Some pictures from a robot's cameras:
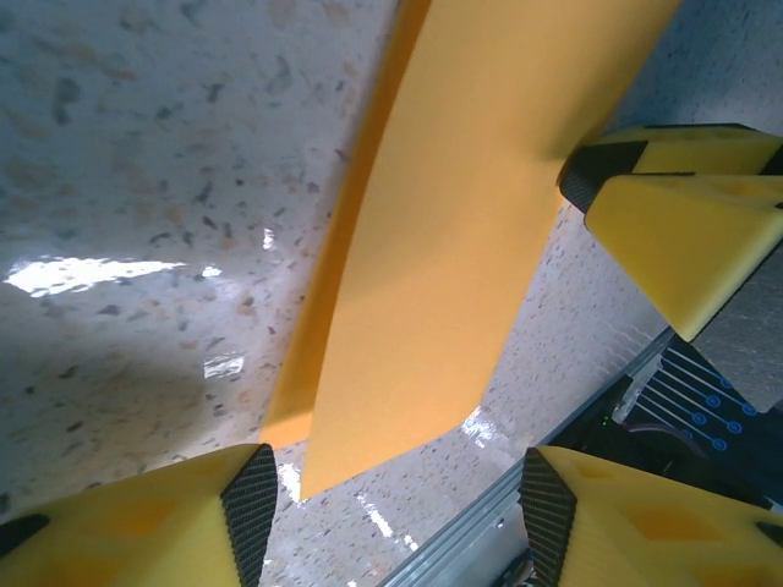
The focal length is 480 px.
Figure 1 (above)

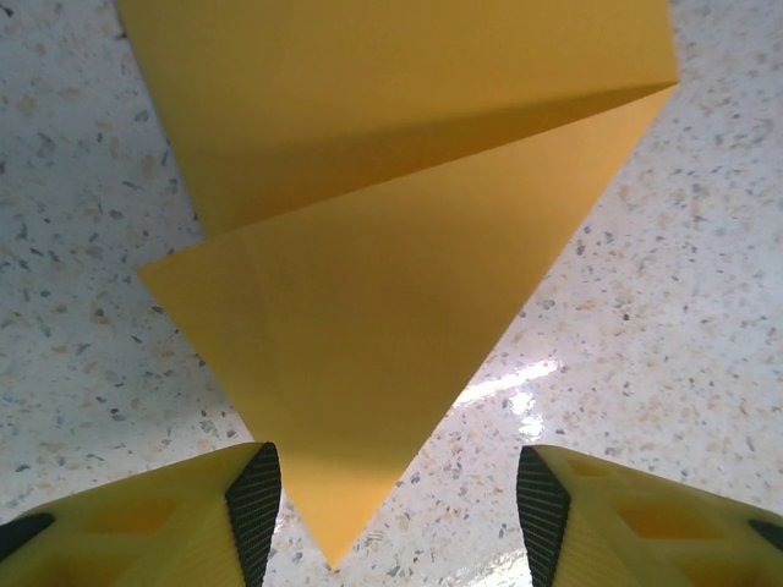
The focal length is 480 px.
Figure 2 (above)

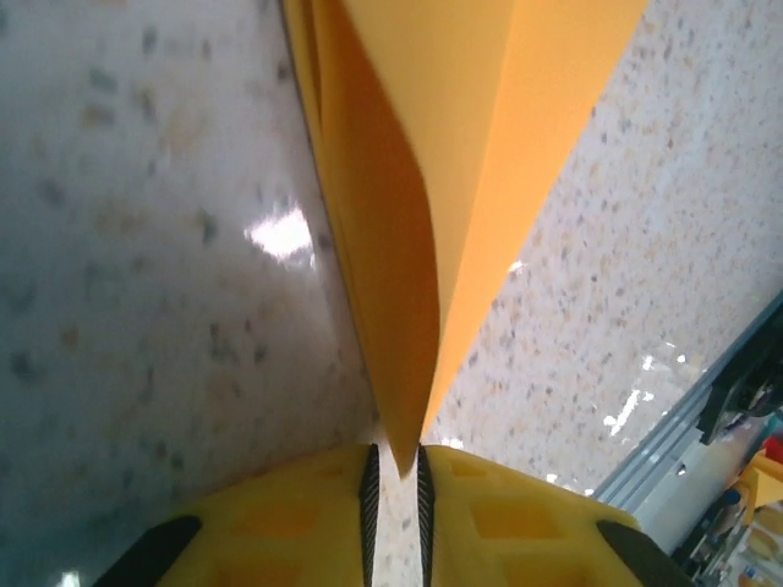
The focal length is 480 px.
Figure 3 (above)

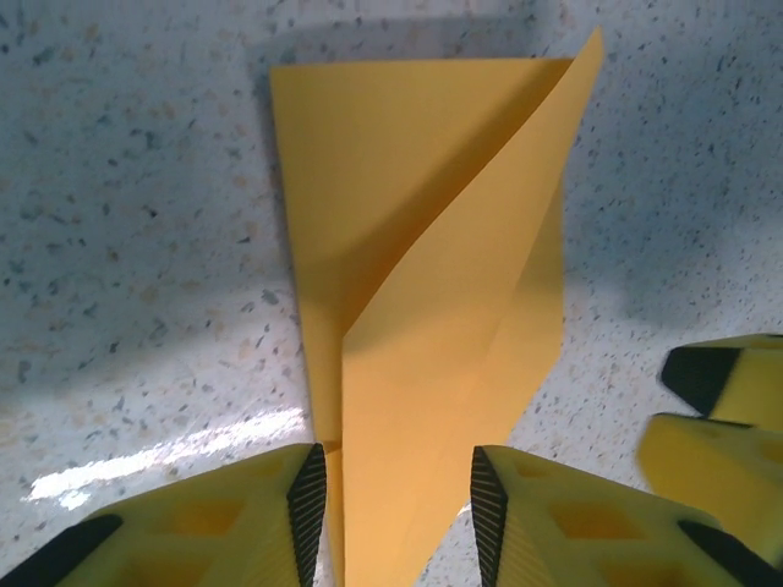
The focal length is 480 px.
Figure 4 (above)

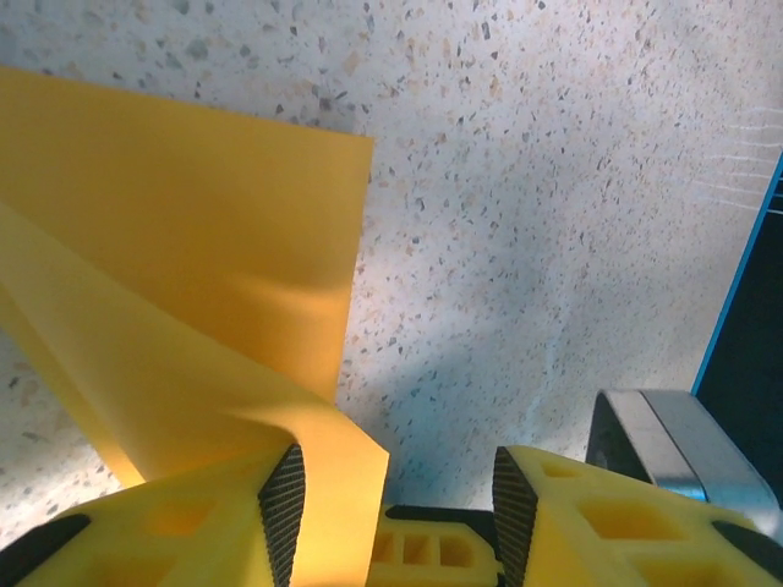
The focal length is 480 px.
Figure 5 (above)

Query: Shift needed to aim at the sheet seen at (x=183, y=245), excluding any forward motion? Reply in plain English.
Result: It needs 4.0 centimeters left and 4.1 centimeters up.
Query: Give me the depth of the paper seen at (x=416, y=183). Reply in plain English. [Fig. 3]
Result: Maybe 7.0 centimeters.
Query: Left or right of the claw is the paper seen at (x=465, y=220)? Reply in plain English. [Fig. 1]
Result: Looks like right.
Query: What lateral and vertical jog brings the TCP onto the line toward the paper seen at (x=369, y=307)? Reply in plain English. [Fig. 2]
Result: The offset is 0.8 centimeters left and 1.6 centimeters up.
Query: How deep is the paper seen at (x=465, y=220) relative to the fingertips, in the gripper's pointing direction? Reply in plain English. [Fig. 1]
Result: About 5.2 centimeters, forward only.
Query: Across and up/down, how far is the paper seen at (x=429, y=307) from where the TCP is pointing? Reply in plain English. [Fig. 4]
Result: You'd go 0.8 centimeters right and 1.3 centimeters up.
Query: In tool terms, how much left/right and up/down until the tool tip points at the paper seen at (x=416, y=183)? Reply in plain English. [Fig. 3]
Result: Jog 0.2 centimeters right and 5.5 centimeters up.
